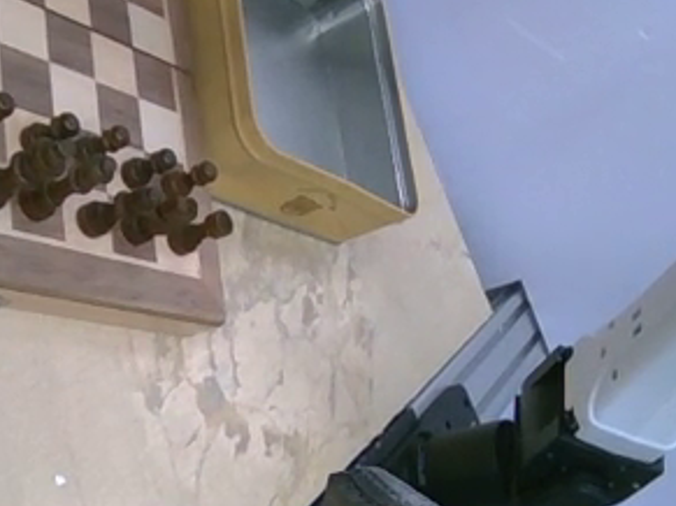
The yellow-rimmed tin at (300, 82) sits 71.8cm from the camera.
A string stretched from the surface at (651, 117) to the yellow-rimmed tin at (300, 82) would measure 30.2cm.
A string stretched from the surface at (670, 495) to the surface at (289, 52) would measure 52.7cm.
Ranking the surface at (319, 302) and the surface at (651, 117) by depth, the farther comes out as the surface at (651, 117).
